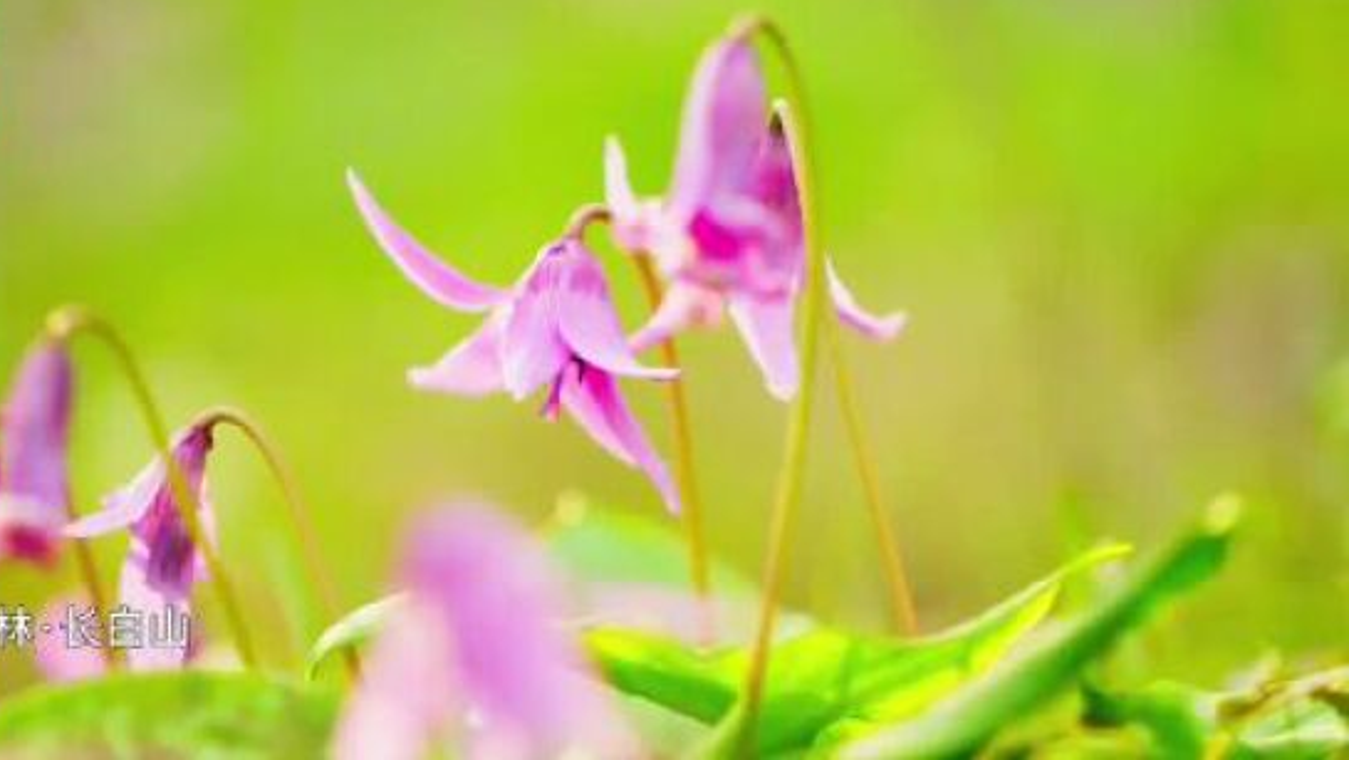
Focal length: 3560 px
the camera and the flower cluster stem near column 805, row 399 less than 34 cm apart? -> No.
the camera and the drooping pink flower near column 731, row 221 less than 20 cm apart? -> No.
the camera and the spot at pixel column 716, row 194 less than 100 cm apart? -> Yes.
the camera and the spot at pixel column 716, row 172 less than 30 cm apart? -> No.
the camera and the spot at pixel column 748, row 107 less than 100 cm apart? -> Yes.
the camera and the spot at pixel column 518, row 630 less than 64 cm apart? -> Yes.
